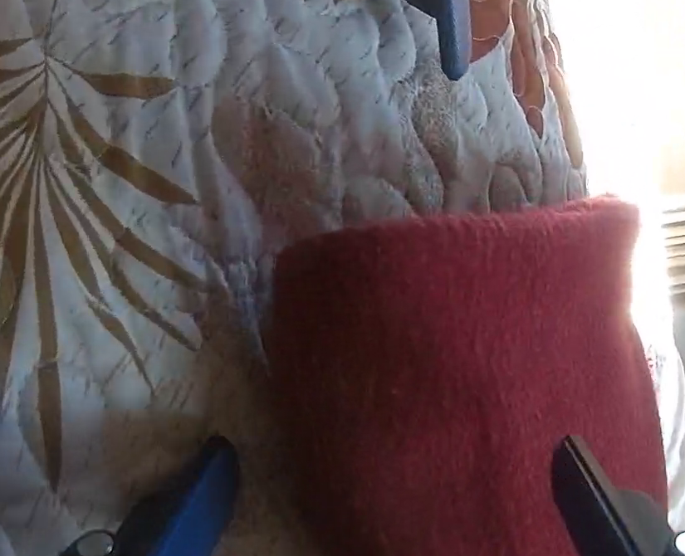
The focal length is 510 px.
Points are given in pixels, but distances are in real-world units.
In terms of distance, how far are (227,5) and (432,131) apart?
8.1 cm

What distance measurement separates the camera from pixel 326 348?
0.361 ft

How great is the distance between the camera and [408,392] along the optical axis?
4.43 inches

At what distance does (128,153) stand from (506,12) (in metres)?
0.17

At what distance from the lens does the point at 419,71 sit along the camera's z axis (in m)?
0.16

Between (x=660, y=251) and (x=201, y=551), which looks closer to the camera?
(x=201, y=551)

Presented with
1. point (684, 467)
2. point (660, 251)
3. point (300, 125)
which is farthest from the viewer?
point (660, 251)

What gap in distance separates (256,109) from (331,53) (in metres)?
0.04

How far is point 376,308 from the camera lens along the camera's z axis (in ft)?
0.36

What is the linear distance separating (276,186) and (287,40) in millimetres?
43

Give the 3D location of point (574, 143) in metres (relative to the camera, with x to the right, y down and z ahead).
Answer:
(0.114, -0.069, 0.229)

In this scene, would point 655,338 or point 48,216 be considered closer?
point 48,216

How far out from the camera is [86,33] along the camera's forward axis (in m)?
0.09

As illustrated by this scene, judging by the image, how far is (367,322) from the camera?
0.11 metres

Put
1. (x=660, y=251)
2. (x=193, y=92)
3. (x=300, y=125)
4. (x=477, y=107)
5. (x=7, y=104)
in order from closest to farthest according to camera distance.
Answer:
(x=7, y=104) → (x=193, y=92) → (x=300, y=125) → (x=477, y=107) → (x=660, y=251)

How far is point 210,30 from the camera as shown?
0.11 meters

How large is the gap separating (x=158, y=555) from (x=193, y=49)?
103 millimetres

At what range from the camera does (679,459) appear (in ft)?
3.01

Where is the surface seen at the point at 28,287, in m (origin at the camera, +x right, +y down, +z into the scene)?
(-0.057, 0.001, 0.079)

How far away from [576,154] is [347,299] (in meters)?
0.18

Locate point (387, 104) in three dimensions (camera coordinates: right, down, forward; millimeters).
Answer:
(13, -54, 152)

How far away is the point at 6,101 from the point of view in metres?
0.07
